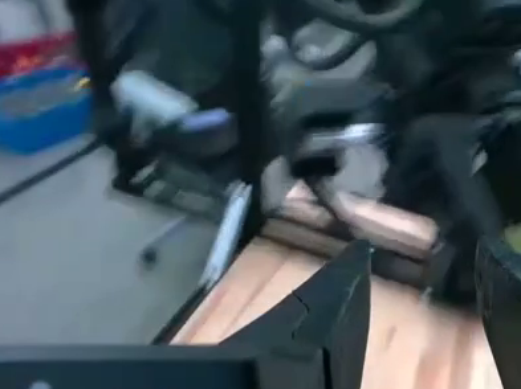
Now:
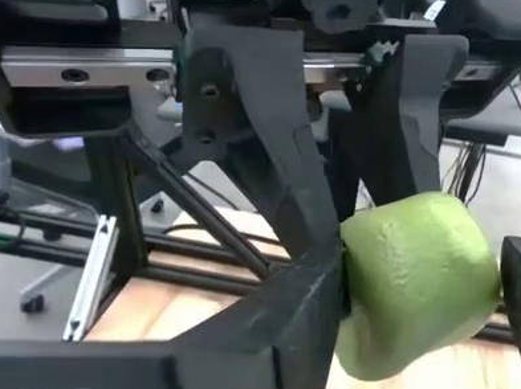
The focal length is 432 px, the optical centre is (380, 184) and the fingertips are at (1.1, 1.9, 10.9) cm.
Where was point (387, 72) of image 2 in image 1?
[519, 129]
